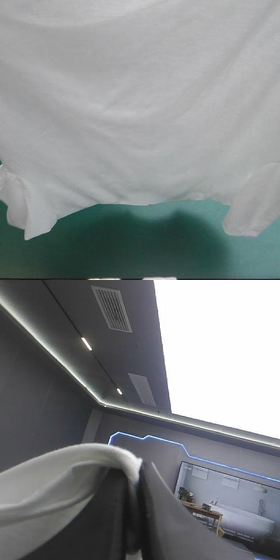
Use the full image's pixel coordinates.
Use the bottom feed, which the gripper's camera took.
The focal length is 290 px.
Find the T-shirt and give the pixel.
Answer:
(46, 484)

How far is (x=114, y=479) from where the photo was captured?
0.331ft

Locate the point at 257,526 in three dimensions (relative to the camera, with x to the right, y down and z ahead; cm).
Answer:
(223.6, 203.6, 578.7)

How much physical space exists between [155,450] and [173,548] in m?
6.70

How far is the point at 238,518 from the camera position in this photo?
5.87 meters

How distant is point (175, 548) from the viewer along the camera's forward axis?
0.211 feet

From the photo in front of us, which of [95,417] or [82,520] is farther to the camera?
[95,417]

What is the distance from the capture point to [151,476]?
104 millimetres

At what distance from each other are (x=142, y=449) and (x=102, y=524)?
6.74 m

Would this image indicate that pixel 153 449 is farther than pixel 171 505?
Yes

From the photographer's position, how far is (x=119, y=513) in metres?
0.08

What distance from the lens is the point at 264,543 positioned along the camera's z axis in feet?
18.53

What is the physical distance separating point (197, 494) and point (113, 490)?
250.26 inches

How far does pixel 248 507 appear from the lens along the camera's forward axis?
594.5cm

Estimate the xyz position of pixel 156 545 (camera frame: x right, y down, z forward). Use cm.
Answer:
(0.4, 2.8, 6.6)

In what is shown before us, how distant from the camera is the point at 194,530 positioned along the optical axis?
73 millimetres

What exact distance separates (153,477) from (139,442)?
6.79 metres
